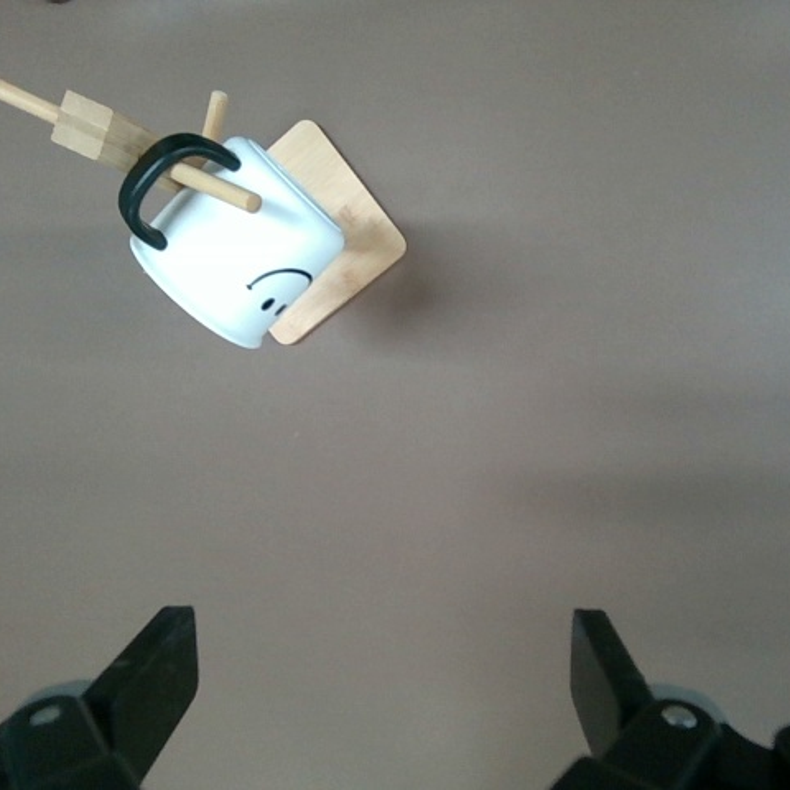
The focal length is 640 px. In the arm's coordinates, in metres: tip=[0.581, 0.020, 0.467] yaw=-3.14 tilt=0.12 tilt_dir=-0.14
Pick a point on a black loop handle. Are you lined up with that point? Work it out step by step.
Black loop handle: at (180, 147)
Where the gripper would land: (471, 430)
Gap right in the image ≈ -0.127 m
Gap up in the image ≈ 0.178 m
Image right, in the arm's axes = (cos(yaw), sin(yaw)) = (cos(-3.14), sin(-3.14)) = (-1.000, -0.002)
Image up, in the arm's axes = (-sin(yaw), cos(yaw)) = (0.002, -1.000)
Move = gap right * image right + gap up * image up = -0.127 * (-1.000, -0.002) + 0.178 * (0.002, -1.000) = (0.127, -0.178) m
New position = tip + move = (0.581, 0.020) + (0.127, -0.178) = (0.708, -0.158) m
Length of the move = sqrt(0.127^2 + (-0.178)^2) = 0.219 m
Lined up (within 0.02 m)? 0.219 >= 0.02, so no
